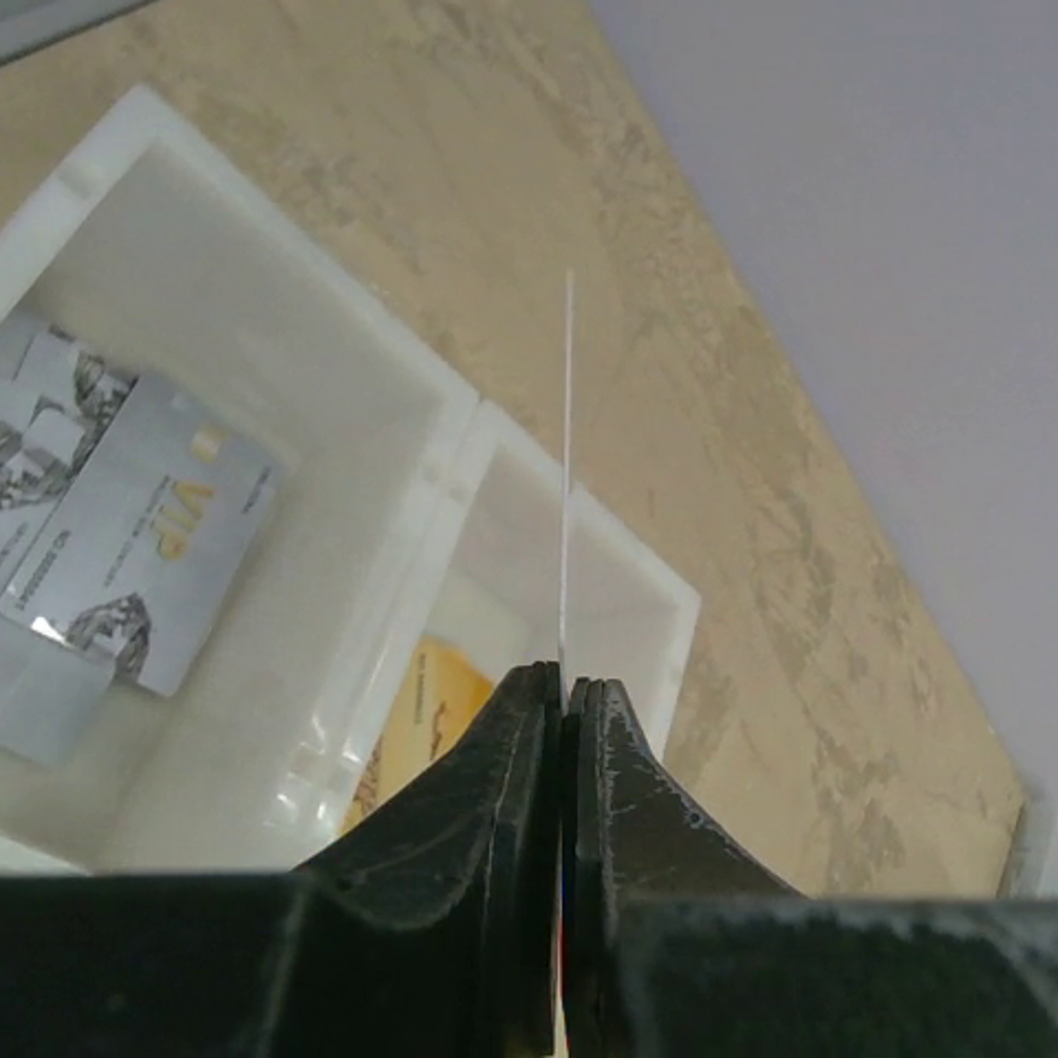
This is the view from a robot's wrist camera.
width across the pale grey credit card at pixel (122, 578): 51 mm.
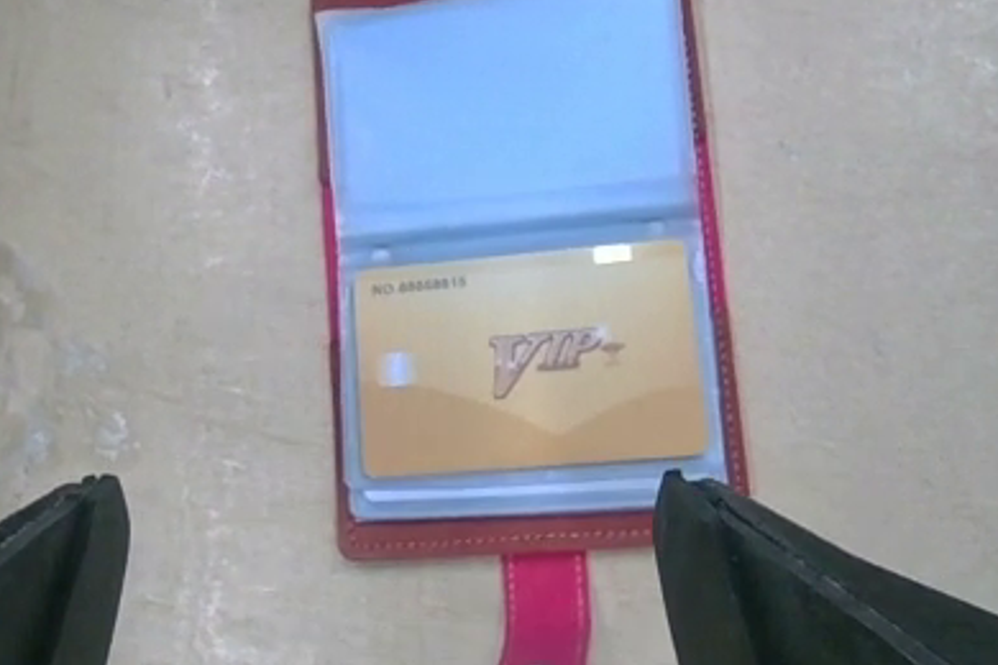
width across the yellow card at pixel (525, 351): 53 mm.
